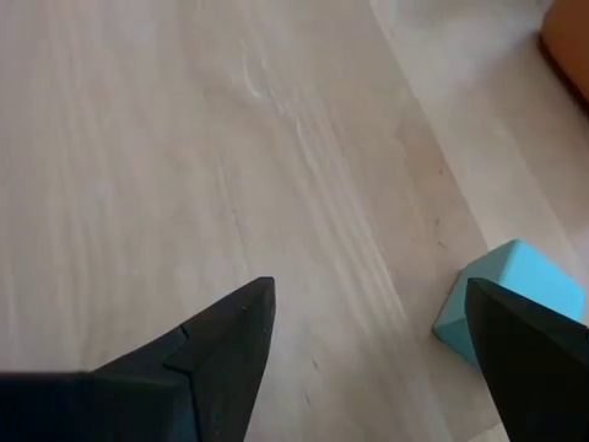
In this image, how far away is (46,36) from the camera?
0.467ft

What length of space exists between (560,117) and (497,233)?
10.1cm

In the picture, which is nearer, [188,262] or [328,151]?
[188,262]

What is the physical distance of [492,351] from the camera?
8.6cm

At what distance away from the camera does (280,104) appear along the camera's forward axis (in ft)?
0.51

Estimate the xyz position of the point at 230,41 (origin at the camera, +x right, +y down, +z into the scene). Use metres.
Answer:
(-0.026, -0.073, 0.164)

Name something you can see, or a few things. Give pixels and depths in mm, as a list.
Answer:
- cube (539, 280): 115 mm

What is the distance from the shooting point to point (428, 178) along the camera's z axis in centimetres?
15.9

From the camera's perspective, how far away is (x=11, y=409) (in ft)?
0.13

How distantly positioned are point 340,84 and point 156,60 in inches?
2.86

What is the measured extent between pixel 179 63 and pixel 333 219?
8.2 cm

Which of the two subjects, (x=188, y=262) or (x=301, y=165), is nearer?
(x=188, y=262)

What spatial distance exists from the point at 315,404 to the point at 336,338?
0.02 meters

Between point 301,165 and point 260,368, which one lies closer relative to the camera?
point 260,368

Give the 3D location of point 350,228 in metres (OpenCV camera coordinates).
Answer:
(0.020, 0.003, 0.139)

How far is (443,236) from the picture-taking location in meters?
0.15

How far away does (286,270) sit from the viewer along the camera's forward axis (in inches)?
4.97

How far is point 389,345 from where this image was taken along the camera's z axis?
124 millimetres
